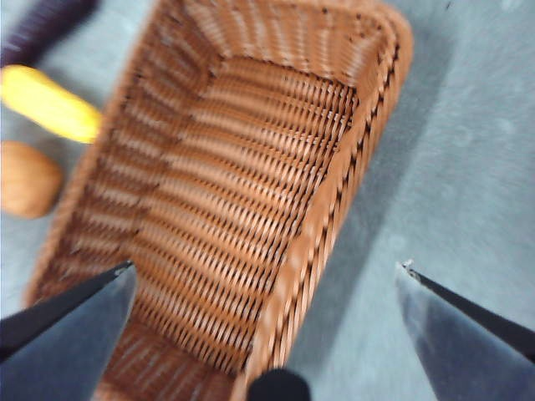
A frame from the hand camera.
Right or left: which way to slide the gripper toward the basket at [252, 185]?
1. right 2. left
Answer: 2. left
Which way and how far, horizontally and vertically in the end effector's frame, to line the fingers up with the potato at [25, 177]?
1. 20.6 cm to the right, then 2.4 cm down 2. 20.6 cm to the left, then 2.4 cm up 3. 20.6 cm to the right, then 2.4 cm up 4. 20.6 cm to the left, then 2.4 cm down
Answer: 4. 20.6 cm to the left, then 2.4 cm down
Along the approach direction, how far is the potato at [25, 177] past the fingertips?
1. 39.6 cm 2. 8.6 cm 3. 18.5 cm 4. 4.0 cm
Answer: 3. 18.5 cm
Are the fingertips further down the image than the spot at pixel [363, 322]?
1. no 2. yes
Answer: 1. no
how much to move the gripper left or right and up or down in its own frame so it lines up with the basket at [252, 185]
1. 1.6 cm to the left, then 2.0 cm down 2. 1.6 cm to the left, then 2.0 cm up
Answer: 1. 1.6 cm to the left, then 2.0 cm down
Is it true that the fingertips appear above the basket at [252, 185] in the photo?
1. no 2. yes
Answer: 1. no
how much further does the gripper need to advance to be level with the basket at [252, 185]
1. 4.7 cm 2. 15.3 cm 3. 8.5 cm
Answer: 2. 15.3 cm
